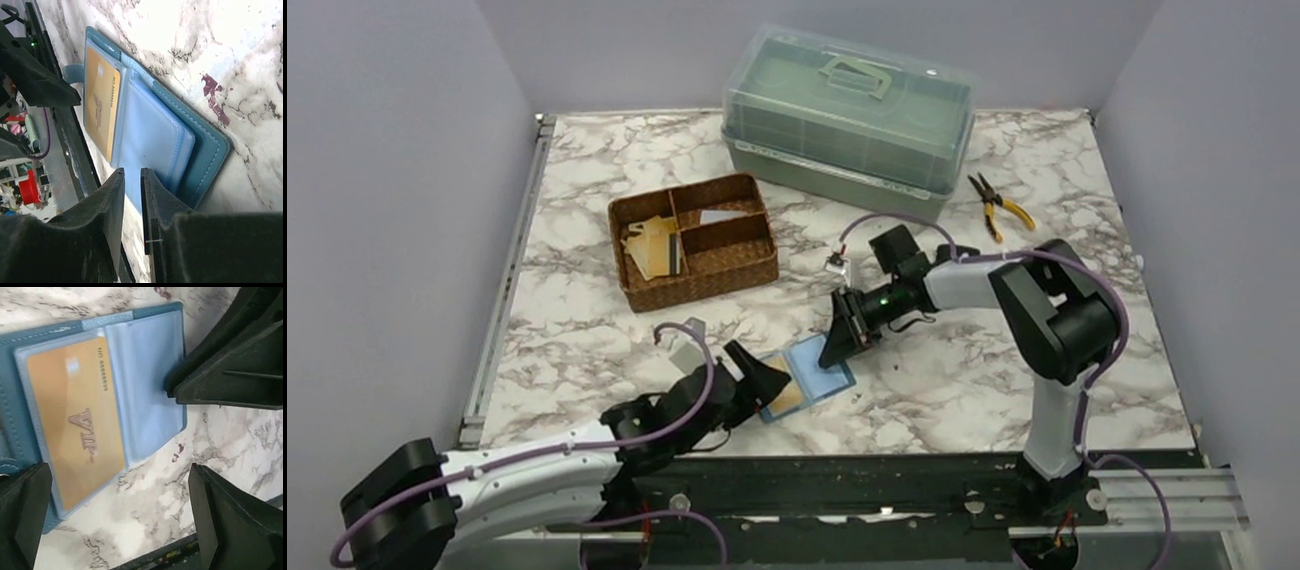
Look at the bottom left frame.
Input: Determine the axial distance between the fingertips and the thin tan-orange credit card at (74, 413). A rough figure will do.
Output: 3 centimetres
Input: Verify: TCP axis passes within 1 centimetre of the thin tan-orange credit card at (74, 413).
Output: nope
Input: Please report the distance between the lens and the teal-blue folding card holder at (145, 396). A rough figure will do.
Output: 21 centimetres
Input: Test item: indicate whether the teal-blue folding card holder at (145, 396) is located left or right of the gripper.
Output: right
